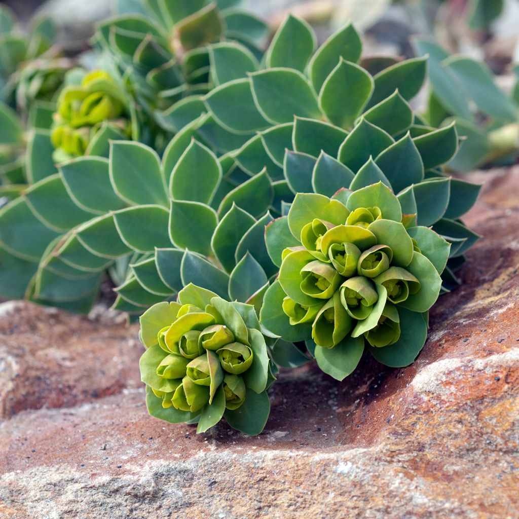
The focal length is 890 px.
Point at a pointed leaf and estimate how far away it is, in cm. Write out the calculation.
Pixel: (230, 235)
Edges: (220, 262), (239, 208)
Span in pixels = √((239 − 220)² + (262 − 208)²) = 57 px
Physical span ≈ 2.4 cm
Depth = focal length × physical span ÷ span in pixels = 890 × 2.4 ÷ 57 = 37.5 cm
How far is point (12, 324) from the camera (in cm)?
46.7
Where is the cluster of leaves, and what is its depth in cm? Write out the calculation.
Pixel: (206, 362)
Edges: (163, 302), (257, 433)
Span in pixels = √((257 − 163)² + (433 − 302)²) = 161 px
Physical span ≈ 6.2 cm
Depth = focal length × physical span ÷ span in pixels = 890 × 6.2 ÷ 161 = 34.3 cm
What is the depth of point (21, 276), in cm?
49.6
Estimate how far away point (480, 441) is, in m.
0.314
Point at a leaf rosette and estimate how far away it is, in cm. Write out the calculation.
Pixel: (354, 277)
Edges: (326, 196), (382, 361)
Span in pixels = √((382 − 326)² + (361 − 196)²) = 174 px
Physical span ≈ 6.5 cm
Depth = focal length × physical span ÷ span in pixels = 890 × 6.5 ÷ 174 = 33.2 cm
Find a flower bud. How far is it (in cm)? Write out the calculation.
Pixel: (331, 323)
Edges: (323, 346), (338, 291)
Span in pixels = √((338 − 323)² + (346 − 291)²) = 57 px
Physical span ≈ 2.2 cm
Depth = focal length × physical span ÷ span in pixels = 890 × 2.2 ÷ 57 = 34.4 cm
